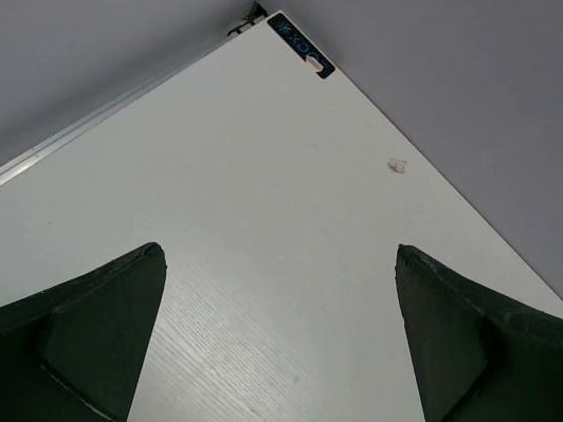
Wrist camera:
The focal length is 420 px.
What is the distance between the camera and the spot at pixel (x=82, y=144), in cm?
40.9cm

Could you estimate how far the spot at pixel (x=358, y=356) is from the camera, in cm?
44.3cm

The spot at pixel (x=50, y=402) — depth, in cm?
8.3cm

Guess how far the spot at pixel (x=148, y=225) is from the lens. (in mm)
407mm

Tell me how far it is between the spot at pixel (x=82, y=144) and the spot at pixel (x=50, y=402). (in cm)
37.3cm

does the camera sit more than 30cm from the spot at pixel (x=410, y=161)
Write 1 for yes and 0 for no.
1

